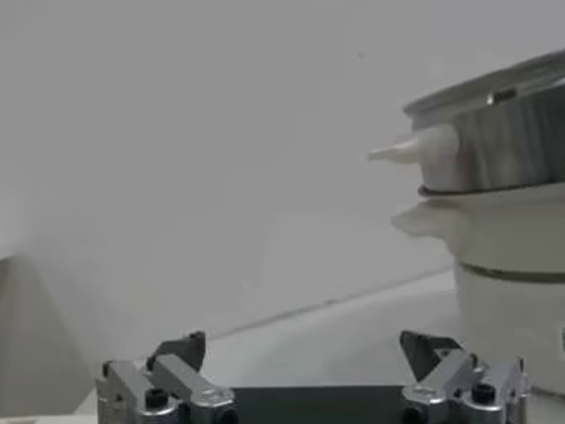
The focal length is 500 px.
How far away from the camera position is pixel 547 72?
0.947ft

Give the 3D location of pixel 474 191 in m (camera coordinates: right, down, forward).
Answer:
(0.131, -0.014, 0.340)

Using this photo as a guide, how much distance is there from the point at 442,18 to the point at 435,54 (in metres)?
0.05

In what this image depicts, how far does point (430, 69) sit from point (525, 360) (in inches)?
18.09

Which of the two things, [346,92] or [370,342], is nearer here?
[370,342]

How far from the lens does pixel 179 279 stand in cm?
71.9

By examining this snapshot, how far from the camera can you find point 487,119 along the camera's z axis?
32.0cm

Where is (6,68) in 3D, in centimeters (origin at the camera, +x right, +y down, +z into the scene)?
(-38.4, -20.0, 68.4)

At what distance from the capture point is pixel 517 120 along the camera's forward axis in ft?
1.00

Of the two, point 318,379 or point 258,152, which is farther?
point 258,152

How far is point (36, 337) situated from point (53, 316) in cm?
4.3

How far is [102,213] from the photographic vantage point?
70.8cm

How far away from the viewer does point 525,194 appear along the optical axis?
303 millimetres

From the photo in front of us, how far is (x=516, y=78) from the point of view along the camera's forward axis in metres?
0.30

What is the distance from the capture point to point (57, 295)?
0.72 m

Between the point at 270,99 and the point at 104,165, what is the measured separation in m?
0.25

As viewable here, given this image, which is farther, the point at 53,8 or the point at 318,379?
the point at 53,8

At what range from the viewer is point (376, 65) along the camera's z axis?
68.4 centimetres

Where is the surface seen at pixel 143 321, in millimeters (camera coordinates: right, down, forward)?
(-208, 163, 727)

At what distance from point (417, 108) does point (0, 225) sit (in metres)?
0.62

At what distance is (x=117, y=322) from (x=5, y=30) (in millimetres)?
439
